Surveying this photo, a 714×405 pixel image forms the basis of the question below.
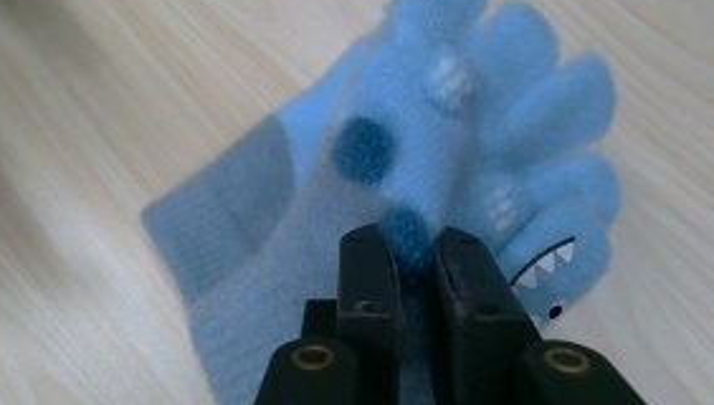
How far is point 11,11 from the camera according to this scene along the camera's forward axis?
25.2cm

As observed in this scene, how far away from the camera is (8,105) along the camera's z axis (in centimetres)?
23.9

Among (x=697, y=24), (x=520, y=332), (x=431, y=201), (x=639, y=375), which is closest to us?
(x=520, y=332)

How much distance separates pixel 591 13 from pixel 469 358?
21.8 cm

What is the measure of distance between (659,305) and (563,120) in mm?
140

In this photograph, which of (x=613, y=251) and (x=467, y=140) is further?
(x=613, y=251)

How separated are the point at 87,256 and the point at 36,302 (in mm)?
26

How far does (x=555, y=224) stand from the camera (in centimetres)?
9.9

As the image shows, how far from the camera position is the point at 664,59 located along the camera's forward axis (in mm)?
233

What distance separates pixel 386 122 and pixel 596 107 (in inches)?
1.66

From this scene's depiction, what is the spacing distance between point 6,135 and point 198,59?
89 millimetres

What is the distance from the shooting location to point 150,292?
0.708ft

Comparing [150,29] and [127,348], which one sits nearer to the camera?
[127,348]

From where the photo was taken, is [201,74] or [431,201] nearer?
[431,201]

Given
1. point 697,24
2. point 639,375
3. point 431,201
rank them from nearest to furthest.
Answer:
point 431,201 < point 639,375 < point 697,24

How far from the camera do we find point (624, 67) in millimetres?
232

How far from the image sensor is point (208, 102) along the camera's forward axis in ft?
0.774

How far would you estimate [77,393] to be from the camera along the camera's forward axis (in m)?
0.207

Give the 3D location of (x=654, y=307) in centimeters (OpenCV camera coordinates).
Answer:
(11.3, 4.0, 20.7)

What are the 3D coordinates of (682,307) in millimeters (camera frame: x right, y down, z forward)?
(123, 40, 207)

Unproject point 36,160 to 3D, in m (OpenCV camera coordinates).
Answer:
(-0.136, -0.018, 0.232)

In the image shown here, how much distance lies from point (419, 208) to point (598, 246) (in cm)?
3.5

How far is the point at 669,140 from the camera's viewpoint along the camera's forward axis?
22.4 centimetres
